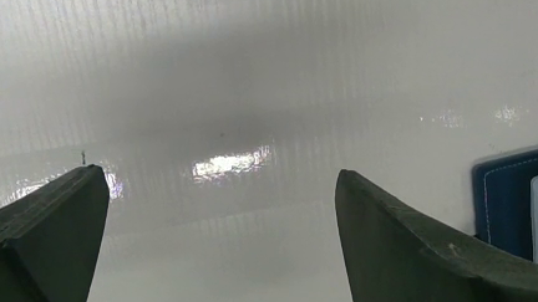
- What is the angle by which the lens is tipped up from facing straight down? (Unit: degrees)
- 18 deg
